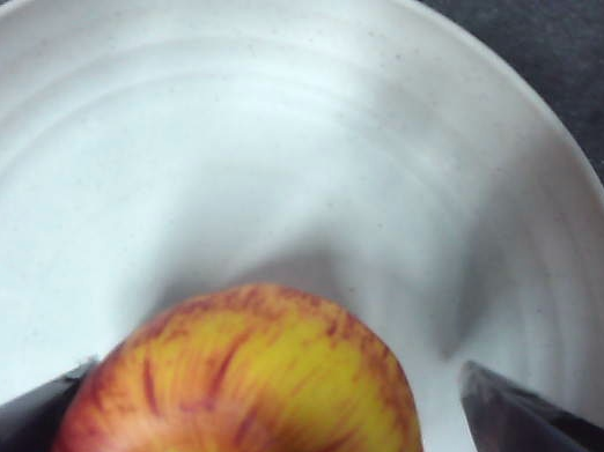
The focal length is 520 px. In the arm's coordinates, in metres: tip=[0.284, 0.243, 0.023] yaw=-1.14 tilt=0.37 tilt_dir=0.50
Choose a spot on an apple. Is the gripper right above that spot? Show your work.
Apple: pixel (256, 401)
Where the gripper would land: (284, 376)
Error right in the image ≈ -0.002 m
Error up in the image ≈ 0.008 m (as if seen from straight overhead; perspective puts the point's pixel below the landing spot)
Image right, in the arm's axes = (cos(yaw), sin(yaw)) = (cos(-1.14), sin(-1.14)) = (0.418, -0.909)
Image up, in the arm's axes = (-sin(yaw), cos(yaw)) = (0.909, 0.418)
Move = error right · image right + error up · image up = -0.002 · (0.418, -0.909) + 0.008 · (0.909, 0.418) = (0.006, 0.005) m
New position = tip + move = (0.284, 0.243) + (0.006, 0.005) = (0.290, 0.248) m
Length of the move = √(0.006² + 0.005²) = 0.008 m
Lined up (within 0.02 m)? 0.008 < 0.02, so yes
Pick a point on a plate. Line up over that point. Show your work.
Plate: pixel (119, 158)
Where the gripper would land: (284, 376)
Error right in the image ≈ -0.044 m
Error up in the image ≈ 0.055 m
Image right, in the arm's axes = (cos(yaw), sin(yaw)) = (cos(-1.14), sin(-1.14)) = (0.418, -0.909)
Image up, in the arm's axes = (-sin(yaw), cos(yaw)) = (0.909, 0.418)
Move = error right · image right + error up · image up = -0.044 · (0.418, -0.909) + 0.055 · (0.909, 0.418) = (0.032, 0.063) m
New position = tip + move = (0.284, 0.243) + (0.032, 0.063) = (0.316, 0.306) m
Length of the move = √(0.032² + 0.063²) = 0.071 m
Lined up to begin with (within 0.02 m)? 0.071 ≥ 0.02, so no
